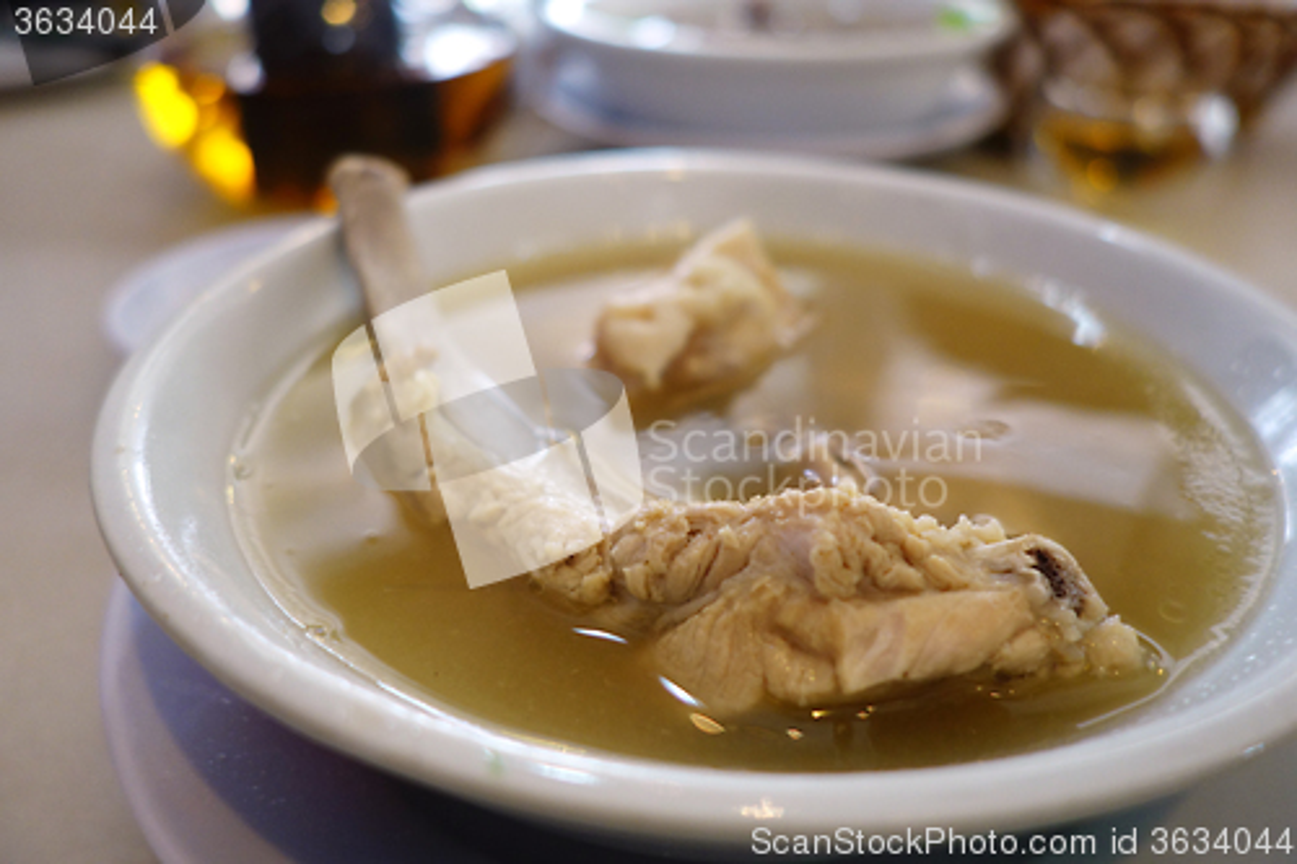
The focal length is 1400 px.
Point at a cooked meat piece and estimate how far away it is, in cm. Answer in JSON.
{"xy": [839, 600], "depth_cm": 20.5}
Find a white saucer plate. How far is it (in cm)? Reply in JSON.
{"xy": [862, 141], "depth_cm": 40.4}
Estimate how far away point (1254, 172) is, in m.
0.46
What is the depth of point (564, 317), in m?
0.30
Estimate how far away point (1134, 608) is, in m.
0.23
